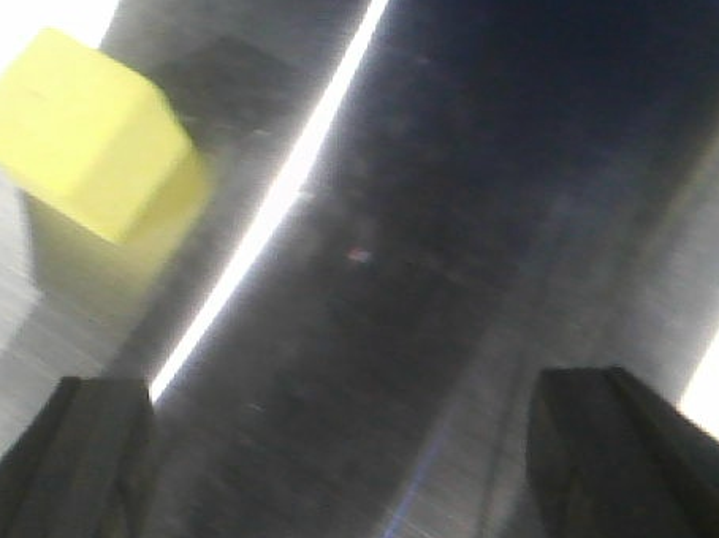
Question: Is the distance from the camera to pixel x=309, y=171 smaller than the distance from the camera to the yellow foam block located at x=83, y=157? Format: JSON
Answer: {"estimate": false}

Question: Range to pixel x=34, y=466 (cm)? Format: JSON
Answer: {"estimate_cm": 9.0}

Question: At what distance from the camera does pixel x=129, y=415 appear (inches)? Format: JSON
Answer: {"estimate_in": 3.9}

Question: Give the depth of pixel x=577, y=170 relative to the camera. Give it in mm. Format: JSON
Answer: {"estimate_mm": 373}

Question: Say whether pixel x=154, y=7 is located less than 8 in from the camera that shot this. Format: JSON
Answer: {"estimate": false}

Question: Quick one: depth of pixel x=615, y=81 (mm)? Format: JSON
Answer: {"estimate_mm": 391}

